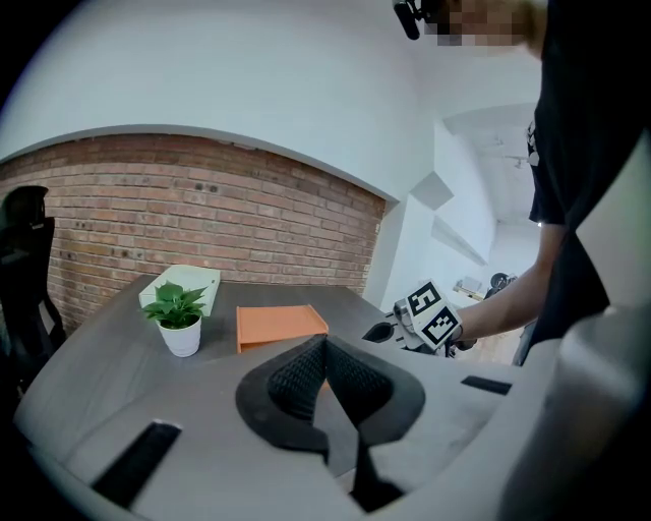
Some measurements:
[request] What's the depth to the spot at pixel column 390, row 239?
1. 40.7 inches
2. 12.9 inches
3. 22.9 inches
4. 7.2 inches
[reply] 1
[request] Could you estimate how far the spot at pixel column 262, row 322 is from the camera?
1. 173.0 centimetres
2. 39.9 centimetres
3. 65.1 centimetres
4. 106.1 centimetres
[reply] 2
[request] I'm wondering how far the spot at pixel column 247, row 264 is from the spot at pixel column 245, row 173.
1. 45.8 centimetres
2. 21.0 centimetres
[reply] 1
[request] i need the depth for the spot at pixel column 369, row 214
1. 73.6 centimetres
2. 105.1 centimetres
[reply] 2
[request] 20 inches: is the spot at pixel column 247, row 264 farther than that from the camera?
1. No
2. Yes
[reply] 2
